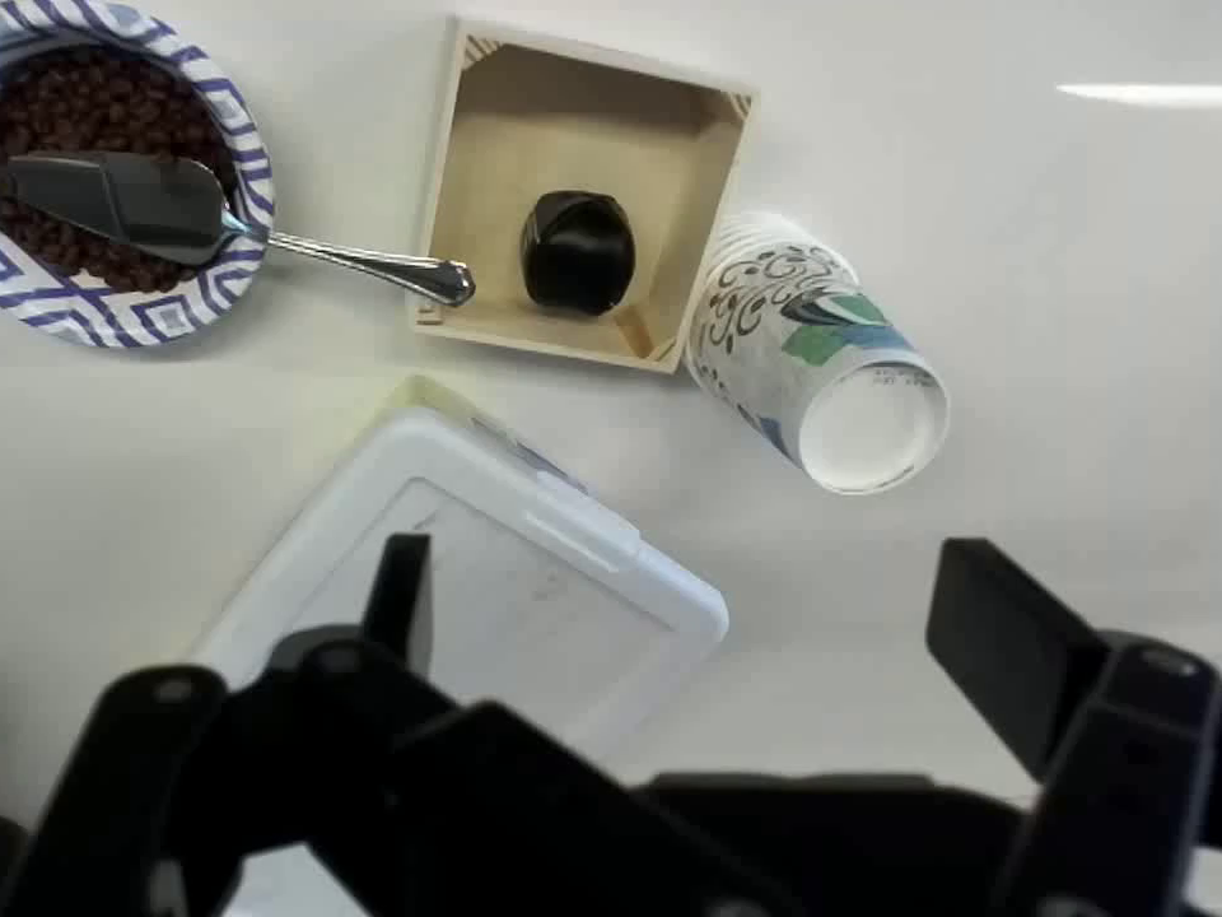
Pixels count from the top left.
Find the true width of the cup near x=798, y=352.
6.9 cm.
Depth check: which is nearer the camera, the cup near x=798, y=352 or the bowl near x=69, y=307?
The cup.
